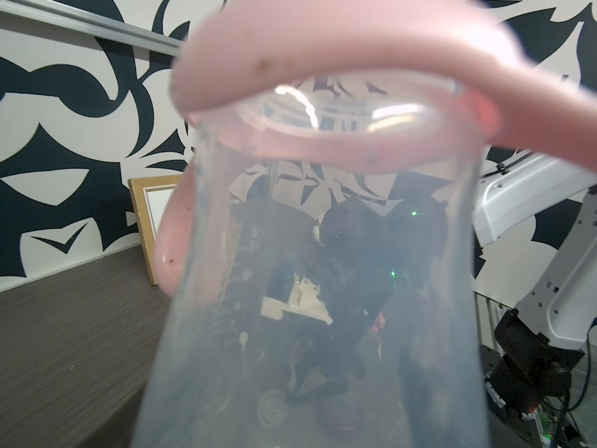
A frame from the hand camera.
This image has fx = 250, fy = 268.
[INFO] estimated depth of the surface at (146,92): 52.4 centimeters
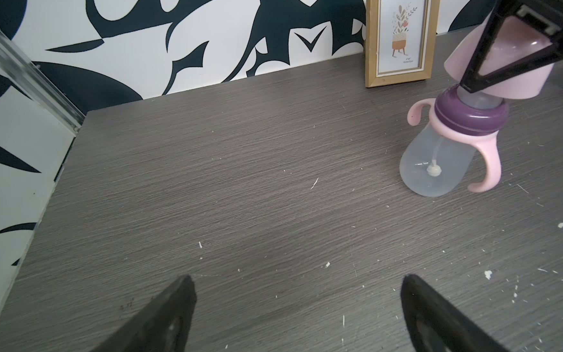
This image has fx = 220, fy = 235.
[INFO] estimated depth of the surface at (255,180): 36.2 centimeters
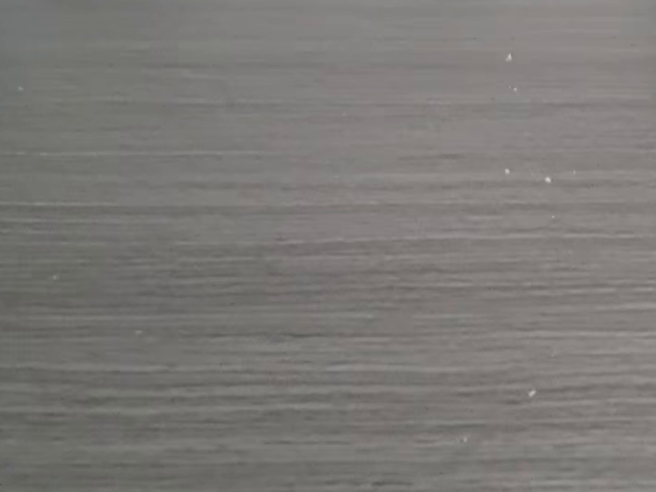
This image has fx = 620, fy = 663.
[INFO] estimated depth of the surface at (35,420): 18.2 centimeters
